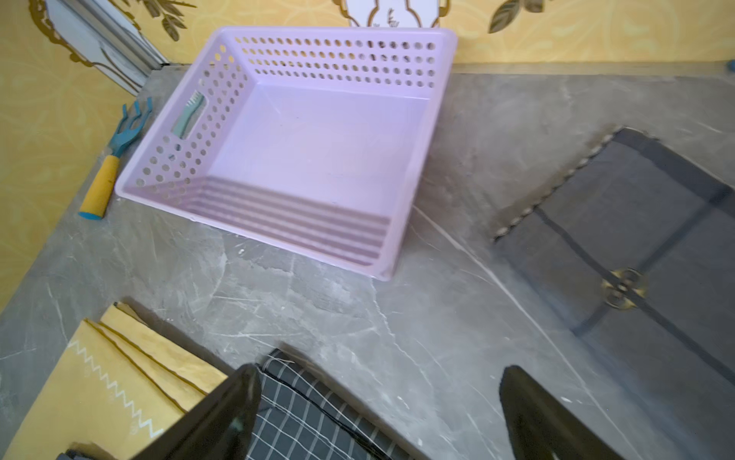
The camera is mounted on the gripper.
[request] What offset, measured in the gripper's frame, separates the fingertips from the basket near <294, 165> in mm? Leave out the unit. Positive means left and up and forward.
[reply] 110, 4, 296
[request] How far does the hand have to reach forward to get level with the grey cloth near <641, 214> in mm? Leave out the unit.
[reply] 172
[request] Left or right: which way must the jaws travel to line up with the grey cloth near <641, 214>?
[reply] right
